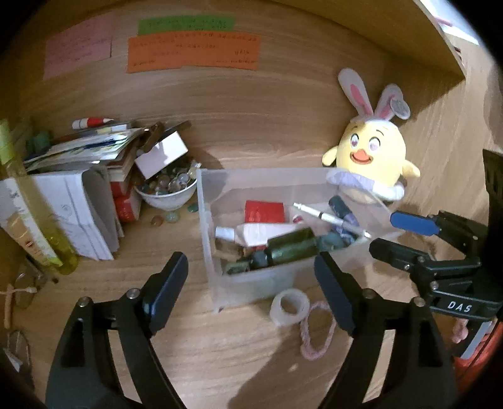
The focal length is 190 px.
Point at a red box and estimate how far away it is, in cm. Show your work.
Location: (263, 211)
Opposite edges: (245, 211), (285, 212)
Size in the image = sqrt((285 - 245)^2 + (212 - 211)^2) = 40 px
Physical size: about 5.7 cm
Distance = focal length * physical size / size in the image = 190 * 5.7 / 40 = 27.1 cm
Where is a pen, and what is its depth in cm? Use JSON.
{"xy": [326, 217], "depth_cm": 28.9}
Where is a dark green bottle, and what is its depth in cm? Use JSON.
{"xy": [292, 247], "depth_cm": 20.2}
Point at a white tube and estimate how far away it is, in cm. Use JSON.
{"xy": [261, 233], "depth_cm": 24.3}
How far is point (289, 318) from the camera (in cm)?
16.3
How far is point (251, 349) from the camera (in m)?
0.153
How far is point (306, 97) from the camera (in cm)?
32.1
